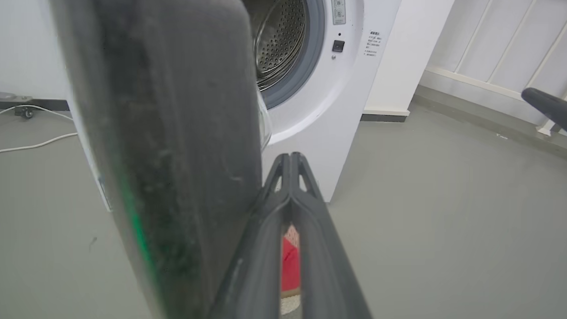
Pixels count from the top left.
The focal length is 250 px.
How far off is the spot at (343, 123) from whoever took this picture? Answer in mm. 574
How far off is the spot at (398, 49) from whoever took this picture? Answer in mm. 1089
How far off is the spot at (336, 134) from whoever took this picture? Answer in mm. 591
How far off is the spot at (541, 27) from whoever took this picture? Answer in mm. 1193
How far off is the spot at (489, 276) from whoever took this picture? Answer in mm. 639
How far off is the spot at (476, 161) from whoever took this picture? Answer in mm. 1097
